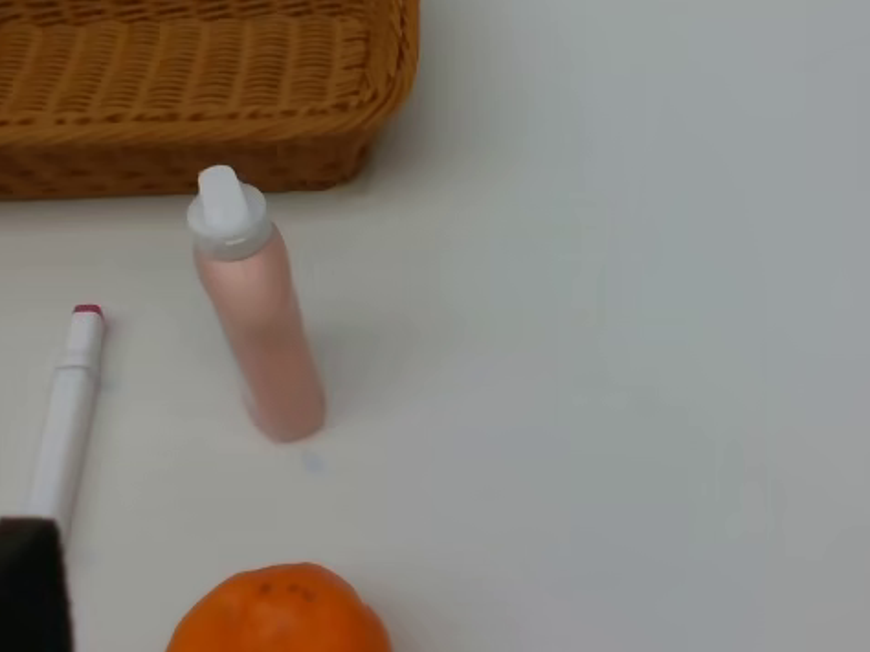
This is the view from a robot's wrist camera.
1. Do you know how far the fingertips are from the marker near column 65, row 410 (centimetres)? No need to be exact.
Around 37 cm, I'd say.
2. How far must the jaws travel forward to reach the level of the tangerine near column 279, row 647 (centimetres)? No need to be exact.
The tangerine near column 279, row 647 is 17 cm ahead.
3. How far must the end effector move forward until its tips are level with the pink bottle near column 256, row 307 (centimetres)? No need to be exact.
24 cm forward.
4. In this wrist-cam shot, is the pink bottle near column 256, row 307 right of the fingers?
Nope.
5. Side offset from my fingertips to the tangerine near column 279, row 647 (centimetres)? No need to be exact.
Something like 6 cm to the left.
